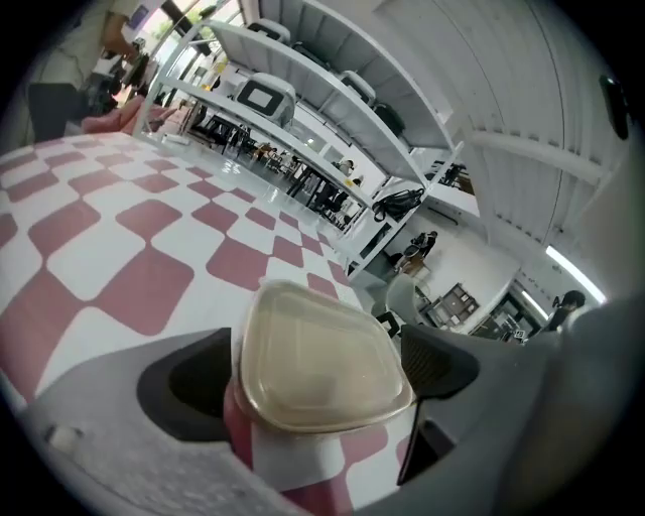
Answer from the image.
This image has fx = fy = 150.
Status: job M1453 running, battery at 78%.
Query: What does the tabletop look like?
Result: It has a red and white checkered pattern.
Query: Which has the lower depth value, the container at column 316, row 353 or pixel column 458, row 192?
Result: the container at column 316, row 353
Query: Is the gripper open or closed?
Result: The gripper is open, with its fingers apart on either side of a plastic container.
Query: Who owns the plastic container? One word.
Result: Unknown
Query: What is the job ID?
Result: The job ID is M1453.
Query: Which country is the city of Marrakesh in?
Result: Marrakesh is in Morocco.
